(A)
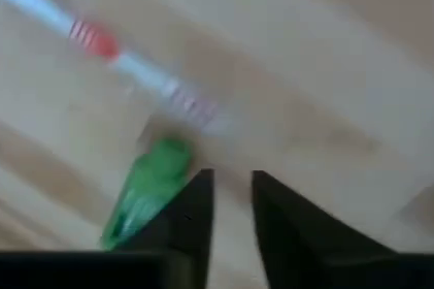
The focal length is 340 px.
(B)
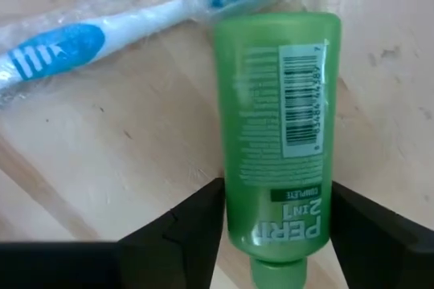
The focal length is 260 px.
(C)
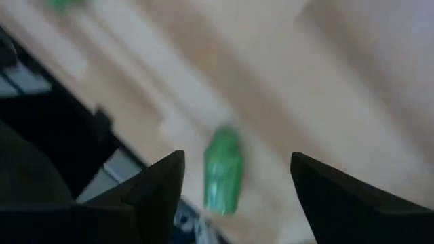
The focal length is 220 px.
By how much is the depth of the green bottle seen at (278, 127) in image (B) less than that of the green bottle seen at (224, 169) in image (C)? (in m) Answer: 0.127
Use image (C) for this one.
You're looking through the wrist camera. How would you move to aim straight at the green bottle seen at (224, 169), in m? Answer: left 0.005 / down 0.057
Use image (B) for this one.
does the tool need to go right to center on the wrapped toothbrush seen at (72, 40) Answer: no
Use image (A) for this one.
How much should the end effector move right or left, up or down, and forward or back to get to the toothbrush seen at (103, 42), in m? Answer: left 0.070 / up 0.032 / forward 0.107
